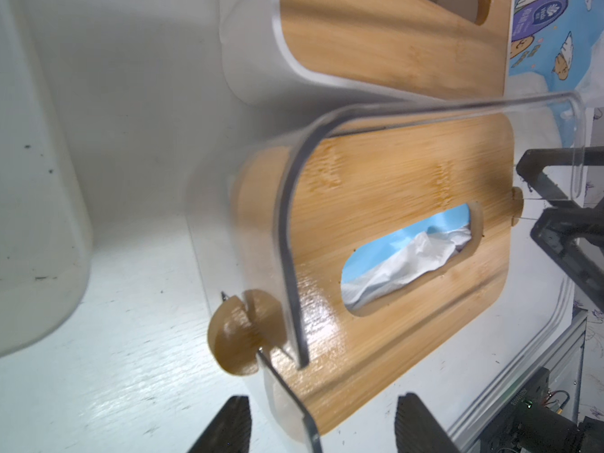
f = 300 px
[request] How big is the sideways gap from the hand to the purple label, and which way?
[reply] Right 18.8 centimeters.
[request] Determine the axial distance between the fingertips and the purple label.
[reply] About 25.0 centimeters.
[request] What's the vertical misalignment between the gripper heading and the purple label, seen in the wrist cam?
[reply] Up 13.4 centimeters.
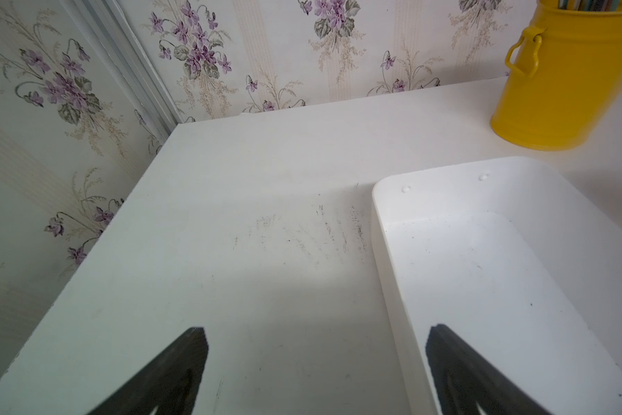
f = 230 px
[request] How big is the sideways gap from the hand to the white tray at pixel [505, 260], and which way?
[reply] Right 14.8 centimeters.
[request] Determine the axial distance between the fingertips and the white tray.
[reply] About 8.3 centimeters.
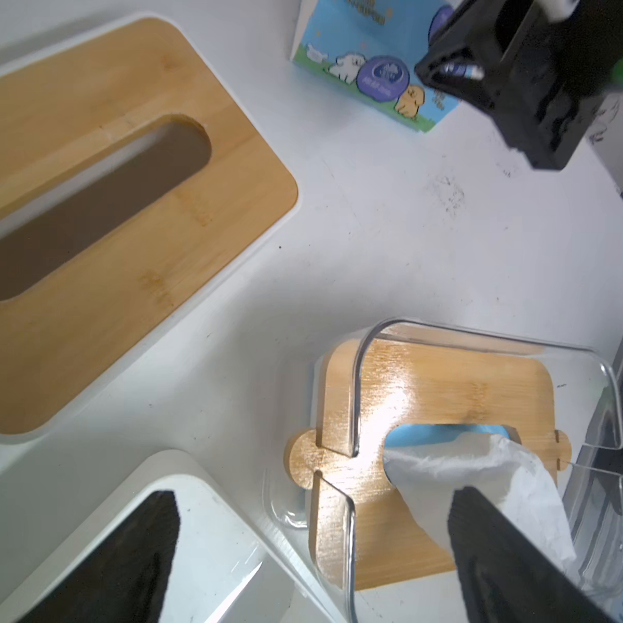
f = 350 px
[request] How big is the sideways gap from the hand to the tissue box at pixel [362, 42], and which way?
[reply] Right 3.3 centimeters.
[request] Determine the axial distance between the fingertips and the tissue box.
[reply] About 24.0 centimeters.
